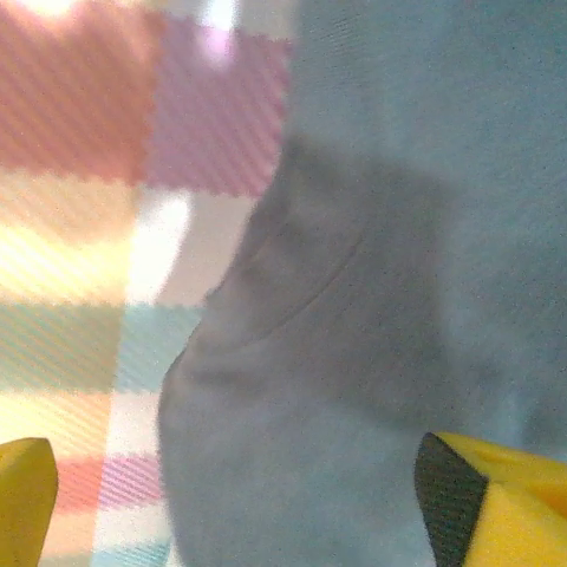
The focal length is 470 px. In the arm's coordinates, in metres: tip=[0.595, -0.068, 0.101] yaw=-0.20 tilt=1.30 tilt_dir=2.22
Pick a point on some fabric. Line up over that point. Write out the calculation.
Fabric: at (66, 158)
Where the gripper would land: (524, 441)
Error right in the image: about -0.146 m
Error up in the image: about 0.135 m
Image right, in the arm's axes = (cos(yaw), sin(yaw)) = (cos(-0.20), sin(-0.20)) = (0.980, -0.199)
Image up, in the arm's axes = (-sin(yaw), cos(yaw)) = (0.199, 0.980)
Move = error right * image right + error up * image up = -0.146 * (0.980, -0.199) + 0.135 * (0.199, 0.980) = (-0.116, 0.161) m
Goal = tip + move = (0.595, -0.068) + (-0.116, 0.161) = (0.479, 0.093) m
Distance to move = sqrt((-0.116)^2 + 0.161^2) = 0.198 m
Lined up already (within 0.02 m)? 0.198 >= 0.02, so no
